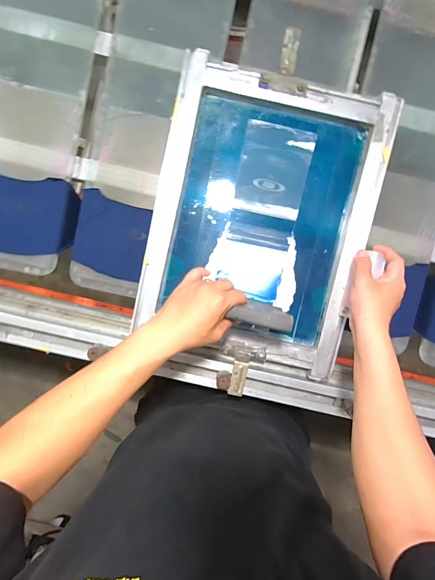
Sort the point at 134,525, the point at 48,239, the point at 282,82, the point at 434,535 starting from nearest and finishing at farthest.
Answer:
the point at 134,525, the point at 434,535, the point at 282,82, the point at 48,239

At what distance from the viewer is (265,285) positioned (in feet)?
1.843

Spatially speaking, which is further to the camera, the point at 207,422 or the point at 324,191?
the point at 324,191

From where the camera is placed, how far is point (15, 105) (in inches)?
21.29

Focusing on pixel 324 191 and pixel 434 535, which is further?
pixel 324 191

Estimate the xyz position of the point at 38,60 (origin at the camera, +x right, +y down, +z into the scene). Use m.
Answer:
(-0.314, -0.401, 0.527)

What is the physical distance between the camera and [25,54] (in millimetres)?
525

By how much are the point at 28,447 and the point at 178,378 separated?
0.291 metres

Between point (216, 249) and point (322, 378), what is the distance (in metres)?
0.305

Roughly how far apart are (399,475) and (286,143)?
1.696ft

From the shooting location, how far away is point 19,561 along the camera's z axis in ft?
0.764

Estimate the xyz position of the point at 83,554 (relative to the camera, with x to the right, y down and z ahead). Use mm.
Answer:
(-96, 189, 215)

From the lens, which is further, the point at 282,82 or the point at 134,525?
the point at 282,82

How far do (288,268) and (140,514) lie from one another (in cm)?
42.5

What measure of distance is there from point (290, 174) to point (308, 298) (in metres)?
0.228

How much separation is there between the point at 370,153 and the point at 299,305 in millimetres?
288

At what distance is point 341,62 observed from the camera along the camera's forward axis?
1.811 ft

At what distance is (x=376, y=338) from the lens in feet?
1.394

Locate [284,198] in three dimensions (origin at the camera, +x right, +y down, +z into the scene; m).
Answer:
(0.122, -0.167, 0.549)

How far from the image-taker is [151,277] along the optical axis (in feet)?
1.774

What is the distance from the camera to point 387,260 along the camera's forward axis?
0.486m

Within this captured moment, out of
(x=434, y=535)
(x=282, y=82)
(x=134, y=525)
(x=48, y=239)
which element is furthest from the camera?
(x=48, y=239)

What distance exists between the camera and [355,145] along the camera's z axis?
537 mm
